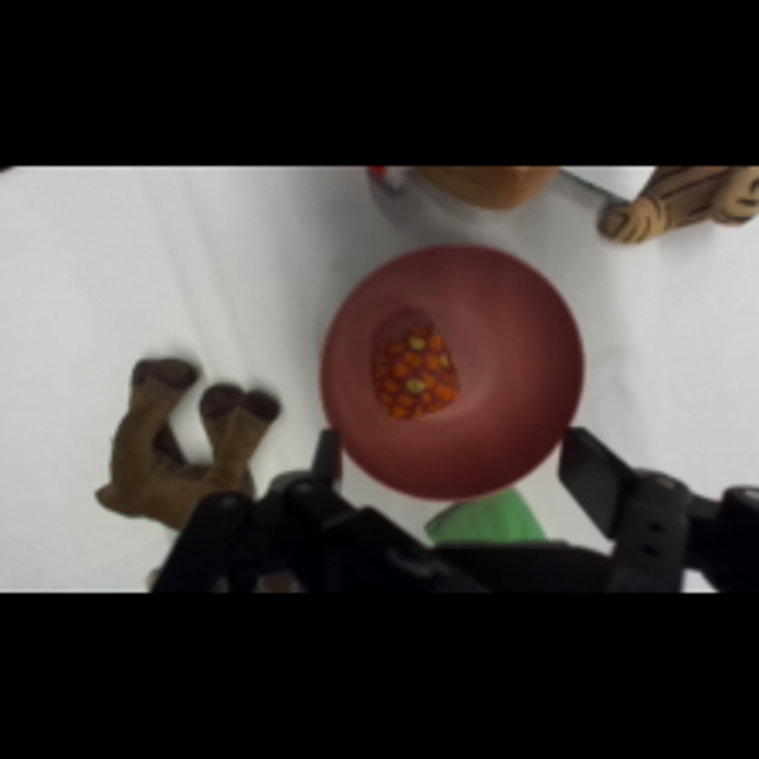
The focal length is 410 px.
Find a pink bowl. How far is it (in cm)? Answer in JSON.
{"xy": [516, 347], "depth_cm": 31.4}
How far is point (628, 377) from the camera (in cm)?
33.0
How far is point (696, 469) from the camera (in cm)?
34.4
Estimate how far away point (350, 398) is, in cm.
30.9
